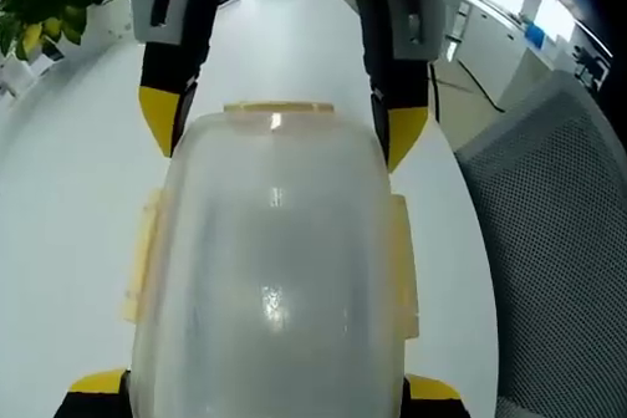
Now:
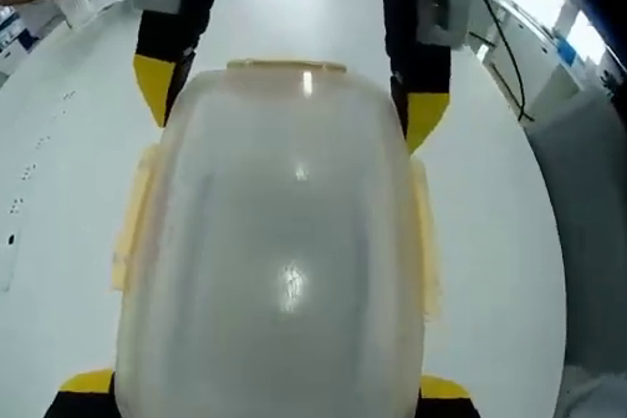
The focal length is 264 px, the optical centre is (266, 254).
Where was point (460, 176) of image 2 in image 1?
hidden
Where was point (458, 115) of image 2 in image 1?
hidden
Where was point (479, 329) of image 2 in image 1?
out of view
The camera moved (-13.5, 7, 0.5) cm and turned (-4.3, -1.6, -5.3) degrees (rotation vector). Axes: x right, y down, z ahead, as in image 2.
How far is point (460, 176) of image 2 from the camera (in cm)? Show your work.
Same point in image 1: hidden, so can't triangulate
Estimated depth ≈ 16.7 cm
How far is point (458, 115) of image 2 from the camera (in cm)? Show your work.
Same point in image 1: hidden, so can't triangulate
Estimated depth ≈ 18.6 cm
